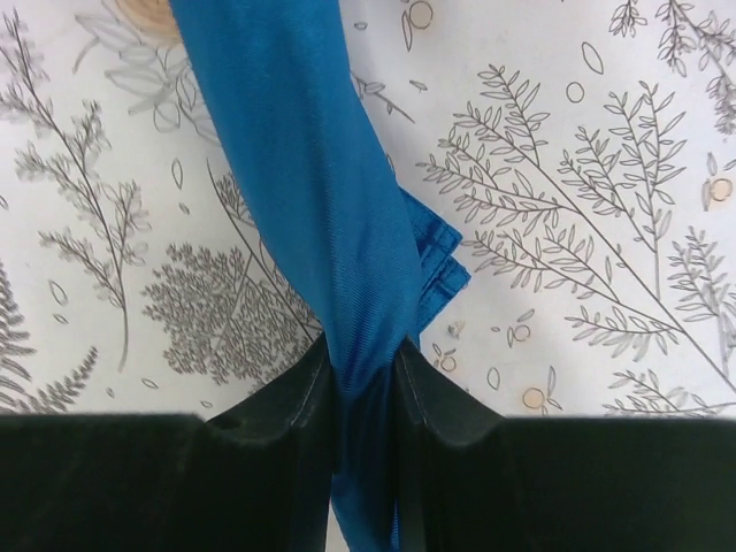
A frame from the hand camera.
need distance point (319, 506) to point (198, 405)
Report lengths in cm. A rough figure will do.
9 cm

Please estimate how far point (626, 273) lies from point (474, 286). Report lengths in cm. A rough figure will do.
5 cm

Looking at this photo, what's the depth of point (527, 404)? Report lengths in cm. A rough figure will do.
17 cm

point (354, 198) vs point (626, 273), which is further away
Point (626, 273)

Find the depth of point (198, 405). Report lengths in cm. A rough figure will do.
16 cm

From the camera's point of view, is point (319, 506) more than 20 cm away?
No

